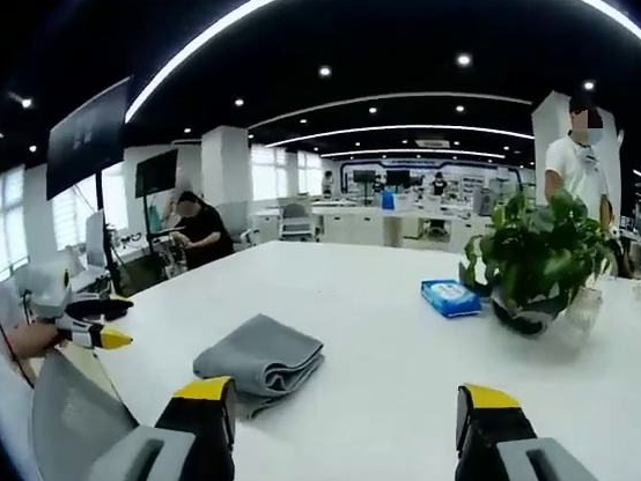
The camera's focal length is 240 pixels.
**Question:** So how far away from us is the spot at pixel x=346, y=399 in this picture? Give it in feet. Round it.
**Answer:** 1

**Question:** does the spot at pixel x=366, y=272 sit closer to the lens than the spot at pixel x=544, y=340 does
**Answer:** no

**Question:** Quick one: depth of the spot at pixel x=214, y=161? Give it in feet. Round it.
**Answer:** 13

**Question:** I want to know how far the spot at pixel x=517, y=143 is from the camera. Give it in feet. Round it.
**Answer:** 14

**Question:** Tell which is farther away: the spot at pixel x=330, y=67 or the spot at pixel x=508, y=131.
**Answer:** spot at pixel x=508, y=131

